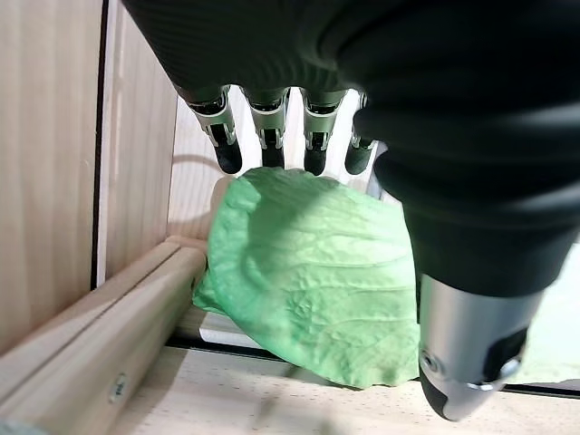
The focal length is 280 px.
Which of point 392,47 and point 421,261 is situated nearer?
point 392,47

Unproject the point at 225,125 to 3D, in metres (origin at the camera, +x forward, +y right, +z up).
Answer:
(0.130, -0.033, 0.050)

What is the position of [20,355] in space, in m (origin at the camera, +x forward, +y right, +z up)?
(0.092, -0.090, -0.040)

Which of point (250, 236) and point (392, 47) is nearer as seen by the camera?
point (392, 47)

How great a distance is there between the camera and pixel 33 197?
0.105 m

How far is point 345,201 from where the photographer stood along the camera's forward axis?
155 millimetres

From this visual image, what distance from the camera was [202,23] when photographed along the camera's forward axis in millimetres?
68

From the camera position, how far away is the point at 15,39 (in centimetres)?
8.5

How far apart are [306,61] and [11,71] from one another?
9.4 centimetres

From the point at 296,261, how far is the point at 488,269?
0.304 ft

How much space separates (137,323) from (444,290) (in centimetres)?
11.1

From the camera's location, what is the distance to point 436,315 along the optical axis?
7.9 cm

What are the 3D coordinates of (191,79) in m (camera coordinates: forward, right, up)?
(0.093, -0.034, 0.051)

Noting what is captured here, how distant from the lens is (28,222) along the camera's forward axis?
4.20 inches

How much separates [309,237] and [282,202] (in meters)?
0.024

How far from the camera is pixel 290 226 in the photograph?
5.85 inches

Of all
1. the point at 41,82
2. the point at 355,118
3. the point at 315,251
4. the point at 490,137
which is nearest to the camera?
the point at 490,137

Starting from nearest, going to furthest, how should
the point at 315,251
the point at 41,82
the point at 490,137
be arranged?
the point at 490,137 → the point at 41,82 → the point at 315,251

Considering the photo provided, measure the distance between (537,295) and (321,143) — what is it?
4.60 inches

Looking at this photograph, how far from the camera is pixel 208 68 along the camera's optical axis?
3.39 inches

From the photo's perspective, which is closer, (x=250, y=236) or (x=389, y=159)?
(x=389, y=159)

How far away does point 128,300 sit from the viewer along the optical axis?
11.8 centimetres

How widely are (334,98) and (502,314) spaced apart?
111 millimetres
